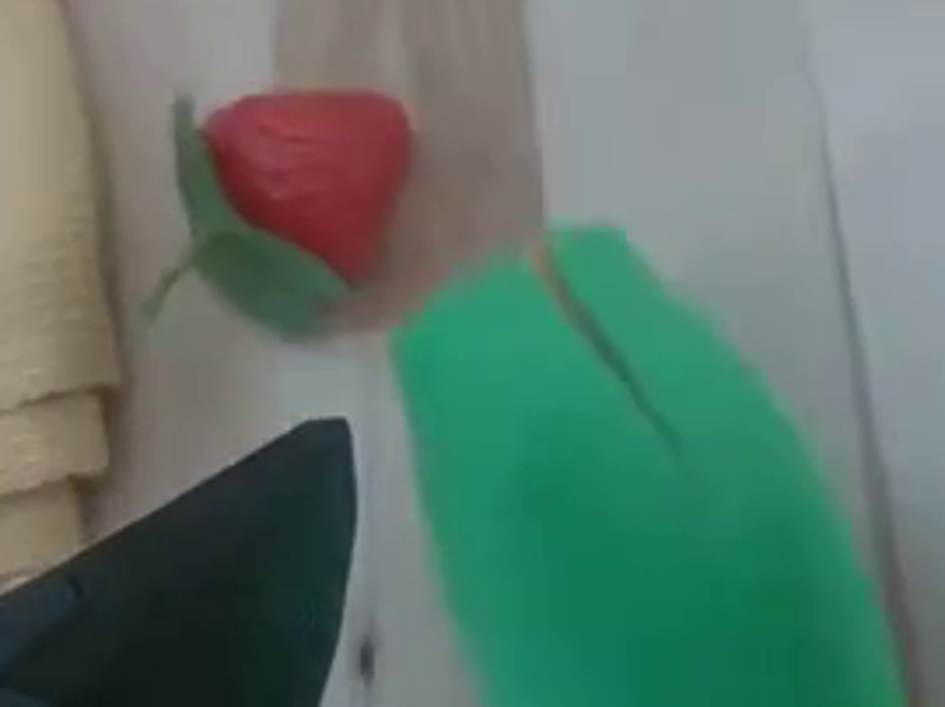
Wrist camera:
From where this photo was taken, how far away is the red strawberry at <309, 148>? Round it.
16 cm.
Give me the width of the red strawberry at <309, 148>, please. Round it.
3 cm.
